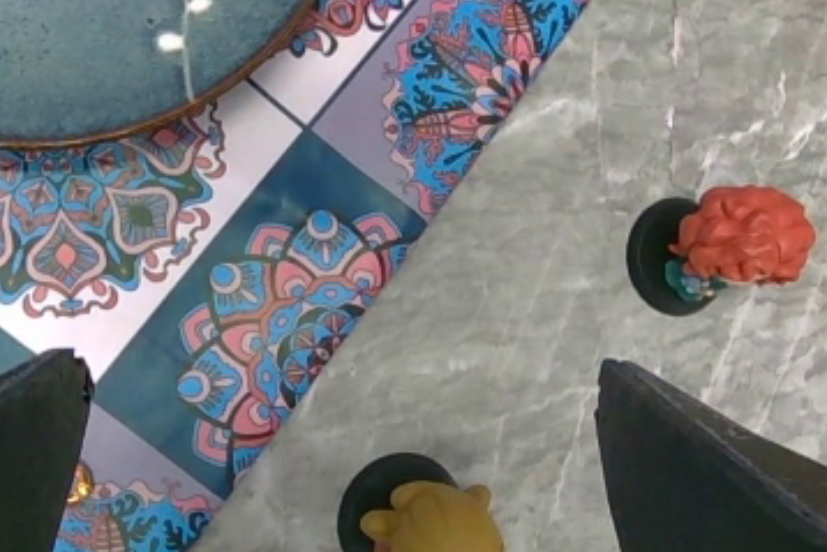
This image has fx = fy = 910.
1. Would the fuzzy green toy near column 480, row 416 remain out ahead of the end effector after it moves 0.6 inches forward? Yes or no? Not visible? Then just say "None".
None
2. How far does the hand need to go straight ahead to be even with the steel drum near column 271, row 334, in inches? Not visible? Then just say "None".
None
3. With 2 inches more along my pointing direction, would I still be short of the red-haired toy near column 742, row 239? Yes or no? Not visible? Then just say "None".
Yes
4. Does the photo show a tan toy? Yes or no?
Yes
